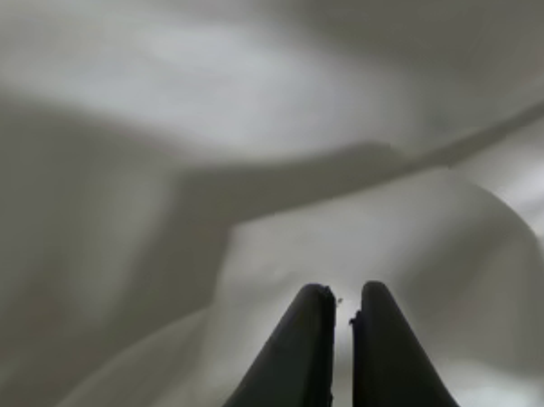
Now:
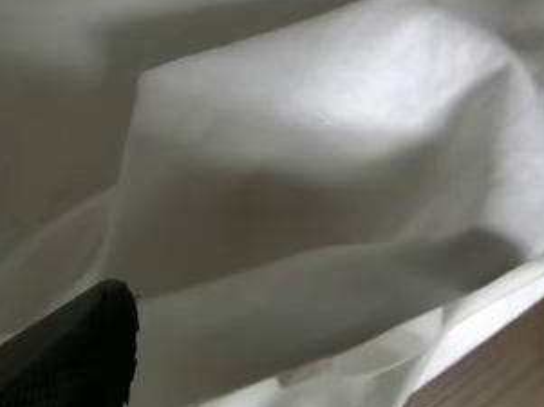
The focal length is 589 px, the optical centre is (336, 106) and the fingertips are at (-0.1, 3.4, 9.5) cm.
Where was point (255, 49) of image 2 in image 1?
[330, 210]
